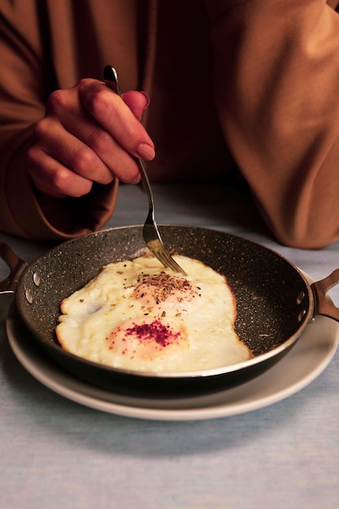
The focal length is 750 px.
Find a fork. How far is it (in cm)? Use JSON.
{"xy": [150, 218], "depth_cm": 54.4}
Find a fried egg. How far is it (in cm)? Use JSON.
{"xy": [154, 319], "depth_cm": 48.4}
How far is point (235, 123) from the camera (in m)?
0.606
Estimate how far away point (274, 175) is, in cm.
60.4
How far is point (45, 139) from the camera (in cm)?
54.5
